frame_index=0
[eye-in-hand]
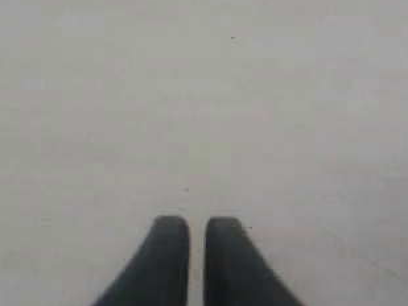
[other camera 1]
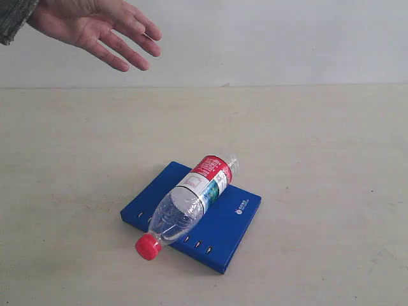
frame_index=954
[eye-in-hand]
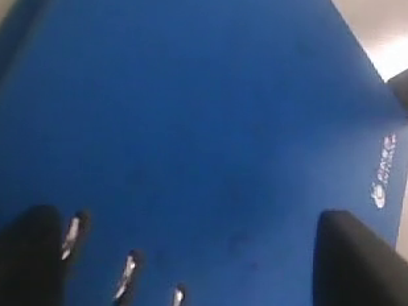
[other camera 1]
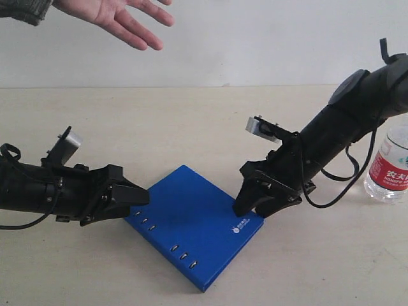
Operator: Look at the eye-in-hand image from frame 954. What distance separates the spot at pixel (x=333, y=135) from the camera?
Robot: 23.1 cm
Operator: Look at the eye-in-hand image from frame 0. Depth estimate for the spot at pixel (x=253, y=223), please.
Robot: 38.4 cm
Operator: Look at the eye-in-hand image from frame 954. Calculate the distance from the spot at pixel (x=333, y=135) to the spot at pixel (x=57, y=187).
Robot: 11.7 cm
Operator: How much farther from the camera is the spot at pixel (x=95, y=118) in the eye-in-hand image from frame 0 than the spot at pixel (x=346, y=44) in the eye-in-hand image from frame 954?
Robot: 21.8 cm
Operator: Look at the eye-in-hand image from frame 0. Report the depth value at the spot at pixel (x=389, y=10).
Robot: 60.3 cm
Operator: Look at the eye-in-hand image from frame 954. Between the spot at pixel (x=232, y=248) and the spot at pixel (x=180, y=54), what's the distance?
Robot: 5.7 cm
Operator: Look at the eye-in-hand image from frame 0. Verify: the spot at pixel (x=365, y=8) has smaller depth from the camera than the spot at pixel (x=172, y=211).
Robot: no
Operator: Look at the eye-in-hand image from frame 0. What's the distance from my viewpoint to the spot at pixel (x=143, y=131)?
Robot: 44.9 cm
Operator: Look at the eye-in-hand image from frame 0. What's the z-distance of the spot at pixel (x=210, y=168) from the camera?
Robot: 42.1 cm
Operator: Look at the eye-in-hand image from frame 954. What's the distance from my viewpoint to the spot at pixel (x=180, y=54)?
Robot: 17.5 cm
